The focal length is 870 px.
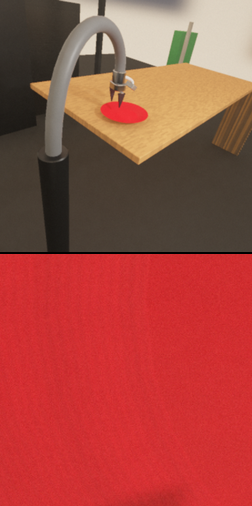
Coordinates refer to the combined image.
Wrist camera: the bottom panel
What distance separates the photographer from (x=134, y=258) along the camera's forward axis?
0.359ft

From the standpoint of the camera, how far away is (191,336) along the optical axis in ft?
0.382

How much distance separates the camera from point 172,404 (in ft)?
0.402

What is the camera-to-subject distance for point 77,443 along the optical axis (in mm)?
120

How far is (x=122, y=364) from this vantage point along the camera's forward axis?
0.117 meters
